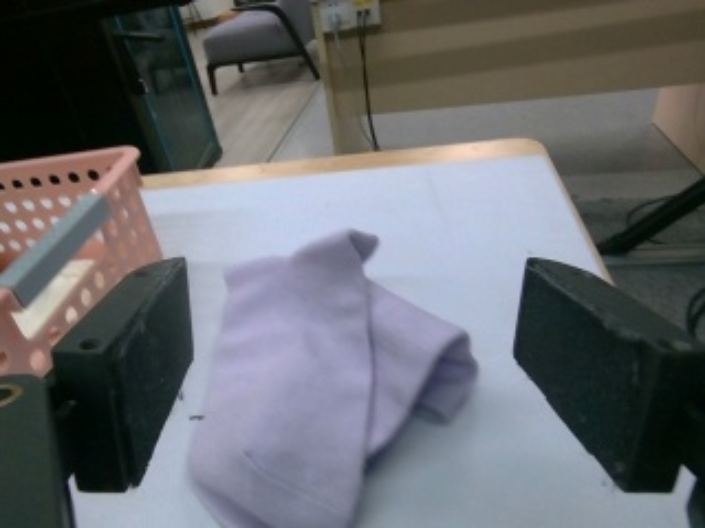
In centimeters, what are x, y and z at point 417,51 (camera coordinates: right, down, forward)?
(18.1, -60.3, 137.1)

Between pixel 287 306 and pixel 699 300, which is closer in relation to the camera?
pixel 287 306

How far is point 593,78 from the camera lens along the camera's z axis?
1362 mm

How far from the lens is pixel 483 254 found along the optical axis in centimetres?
28.9

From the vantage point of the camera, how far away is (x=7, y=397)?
62 mm

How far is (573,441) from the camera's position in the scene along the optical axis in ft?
0.61

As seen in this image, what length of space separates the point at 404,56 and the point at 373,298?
1321mm

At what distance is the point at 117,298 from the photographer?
0.08 meters

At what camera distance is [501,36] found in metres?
1.33

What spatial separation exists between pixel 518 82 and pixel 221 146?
60.55 inches

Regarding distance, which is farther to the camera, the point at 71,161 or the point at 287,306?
the point at 71,161

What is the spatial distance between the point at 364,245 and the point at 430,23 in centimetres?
129.9

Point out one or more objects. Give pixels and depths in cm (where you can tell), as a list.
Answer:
- pink perforated basket [98, 177]
- lilac sock [313, 353]: 21.1 cm

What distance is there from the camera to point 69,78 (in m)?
1.32

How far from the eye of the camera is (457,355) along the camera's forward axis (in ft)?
0.65

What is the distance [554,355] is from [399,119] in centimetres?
238.8

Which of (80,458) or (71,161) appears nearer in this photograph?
(80,458)

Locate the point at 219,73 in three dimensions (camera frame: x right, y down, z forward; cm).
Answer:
(-102.2, -145.7, 358.0)
